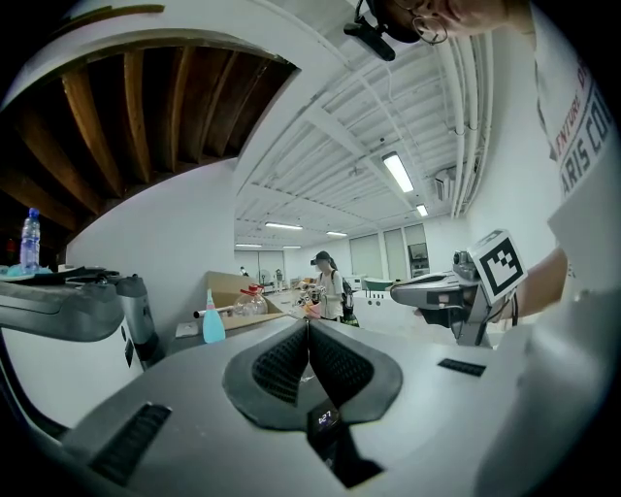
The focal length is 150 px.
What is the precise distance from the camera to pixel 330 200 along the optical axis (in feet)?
11.003

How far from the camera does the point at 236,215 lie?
3.699 metres

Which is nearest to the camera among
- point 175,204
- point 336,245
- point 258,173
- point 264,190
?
point 175,204

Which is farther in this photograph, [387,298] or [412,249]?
[412,249]

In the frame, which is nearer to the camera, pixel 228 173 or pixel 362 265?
pixel 228 173

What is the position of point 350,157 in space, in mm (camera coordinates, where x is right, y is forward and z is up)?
(628, 1903, 1335)

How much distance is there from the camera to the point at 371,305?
3.063 meters

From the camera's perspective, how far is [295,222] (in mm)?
4576

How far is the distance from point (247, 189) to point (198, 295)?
194.2 centimetres

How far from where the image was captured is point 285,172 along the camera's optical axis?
217.0 cm

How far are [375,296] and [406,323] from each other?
35.23 inches

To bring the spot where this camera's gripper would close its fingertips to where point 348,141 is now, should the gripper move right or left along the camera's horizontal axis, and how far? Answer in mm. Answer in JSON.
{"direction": "right", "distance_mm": 442}

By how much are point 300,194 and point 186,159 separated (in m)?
2.207

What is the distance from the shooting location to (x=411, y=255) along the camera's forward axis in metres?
4.311

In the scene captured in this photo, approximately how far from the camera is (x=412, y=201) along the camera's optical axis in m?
3.284

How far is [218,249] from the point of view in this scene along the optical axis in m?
1.532

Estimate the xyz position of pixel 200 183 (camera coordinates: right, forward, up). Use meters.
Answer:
(-1.169, 1.310, 0.705)

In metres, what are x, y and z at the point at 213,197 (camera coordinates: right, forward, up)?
(-1.073, 1.462, 0.586)

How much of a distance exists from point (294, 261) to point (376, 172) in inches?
188.49

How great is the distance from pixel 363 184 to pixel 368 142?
1.126m

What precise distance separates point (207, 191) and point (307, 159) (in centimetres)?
139.2

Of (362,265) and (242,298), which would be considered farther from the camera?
(362,265)

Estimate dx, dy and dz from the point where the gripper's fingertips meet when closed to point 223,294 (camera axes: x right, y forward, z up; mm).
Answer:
(-801, 1129, -380)

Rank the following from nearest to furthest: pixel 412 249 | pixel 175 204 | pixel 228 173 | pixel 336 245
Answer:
pixel 175 204
pixel 228 173
pixel 412 249
pixel 336 245

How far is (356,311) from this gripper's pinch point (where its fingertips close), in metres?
3.688

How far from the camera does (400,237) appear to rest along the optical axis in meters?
4.568

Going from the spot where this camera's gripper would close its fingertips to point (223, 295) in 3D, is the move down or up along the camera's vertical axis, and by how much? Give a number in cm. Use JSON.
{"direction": "down", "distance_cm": 38.8}
